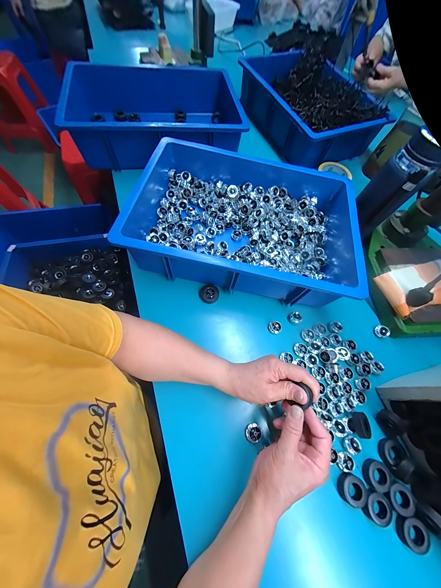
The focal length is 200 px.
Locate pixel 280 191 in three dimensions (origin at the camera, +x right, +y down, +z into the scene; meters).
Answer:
(0.152, -0.260, 0.504)

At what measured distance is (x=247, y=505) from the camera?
24.3 centimetres

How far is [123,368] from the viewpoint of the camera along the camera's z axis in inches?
12.16

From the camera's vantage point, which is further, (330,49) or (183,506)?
(330,49)

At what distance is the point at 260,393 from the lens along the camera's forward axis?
27.2 centimetres

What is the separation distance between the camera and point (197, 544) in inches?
10.62

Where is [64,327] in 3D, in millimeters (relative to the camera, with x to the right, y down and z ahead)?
(-172, 37, 220)

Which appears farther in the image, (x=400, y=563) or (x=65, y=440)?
(x=400, y=563)

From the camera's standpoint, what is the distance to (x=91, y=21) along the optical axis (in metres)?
1.133

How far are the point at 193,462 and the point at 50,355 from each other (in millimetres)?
288

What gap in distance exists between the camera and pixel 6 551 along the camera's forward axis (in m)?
0.125

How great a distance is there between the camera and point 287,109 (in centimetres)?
59.3

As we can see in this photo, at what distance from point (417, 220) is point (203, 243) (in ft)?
1.640

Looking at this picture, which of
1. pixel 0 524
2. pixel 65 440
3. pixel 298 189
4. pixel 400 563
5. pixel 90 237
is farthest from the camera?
pixel 90 237

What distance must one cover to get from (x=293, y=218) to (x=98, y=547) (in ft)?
1.896

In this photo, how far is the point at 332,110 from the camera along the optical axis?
61.3 centimetres

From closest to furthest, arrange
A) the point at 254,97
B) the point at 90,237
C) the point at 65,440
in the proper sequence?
the point at 65,440, the point at 90,237, the point at 254,97

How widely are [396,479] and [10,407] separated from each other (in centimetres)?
51.9

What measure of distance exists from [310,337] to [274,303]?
0.321 feet

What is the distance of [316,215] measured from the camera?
512 mm

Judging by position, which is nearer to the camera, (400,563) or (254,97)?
(400,563)

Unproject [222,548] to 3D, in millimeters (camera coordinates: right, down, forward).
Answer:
(3, 300, 236)

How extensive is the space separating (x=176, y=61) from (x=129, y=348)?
1264mm
